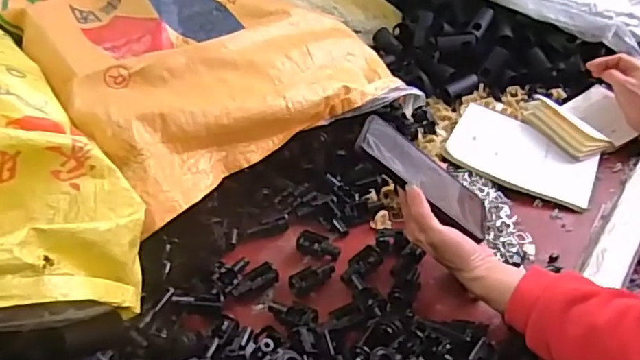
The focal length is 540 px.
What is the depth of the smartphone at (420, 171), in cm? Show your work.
Edge pixels: (361, 130), (485, 230)
Physical span across the view ≈ 16.6 cm
Apparent span = √((485 - 361)² + (230 - 130)²) = 159 px
Distance from the camera = focal length × physical span / apparent span = 540 × 16.6 / 159 = 56.4 cm
